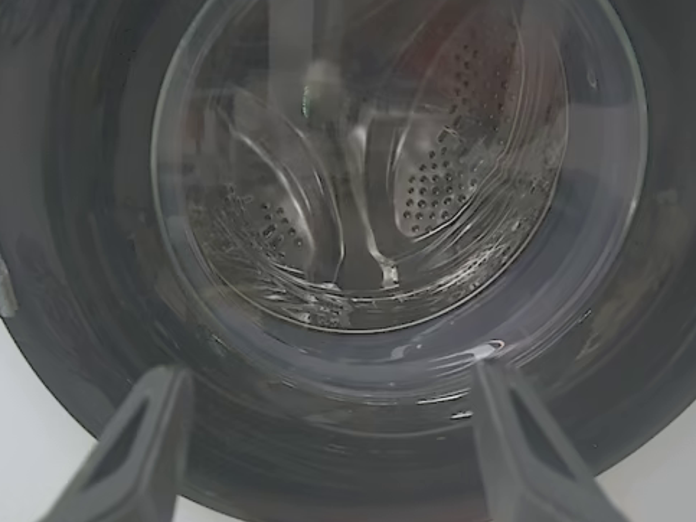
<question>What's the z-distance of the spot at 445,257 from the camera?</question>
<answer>51.5 centimeters</answer>
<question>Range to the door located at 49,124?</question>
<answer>38.0 centimeters</answer>
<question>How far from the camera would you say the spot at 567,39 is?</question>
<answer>43.2 centimeters</answer>
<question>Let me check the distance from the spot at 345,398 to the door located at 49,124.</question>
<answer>25.2 centimeters</answer>
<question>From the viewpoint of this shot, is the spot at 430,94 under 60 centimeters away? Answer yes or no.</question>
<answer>Yes</answer>
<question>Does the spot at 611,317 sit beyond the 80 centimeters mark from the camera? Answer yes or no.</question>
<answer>No</answer>
